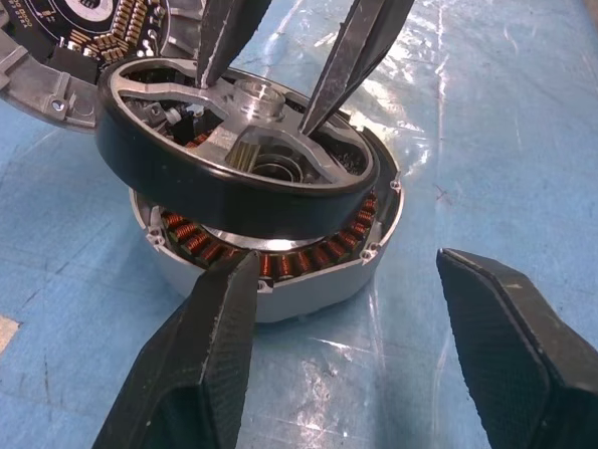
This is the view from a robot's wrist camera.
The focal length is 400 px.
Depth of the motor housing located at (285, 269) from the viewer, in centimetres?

Looks like 11.8 cm.

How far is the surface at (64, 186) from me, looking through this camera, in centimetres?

The depth is 16.3 cm.

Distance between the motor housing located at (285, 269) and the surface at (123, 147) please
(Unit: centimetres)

5.7 cm

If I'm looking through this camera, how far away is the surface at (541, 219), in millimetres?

175 mm.

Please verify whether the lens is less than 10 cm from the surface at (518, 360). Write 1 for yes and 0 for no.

1

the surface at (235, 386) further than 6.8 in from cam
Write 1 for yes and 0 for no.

0

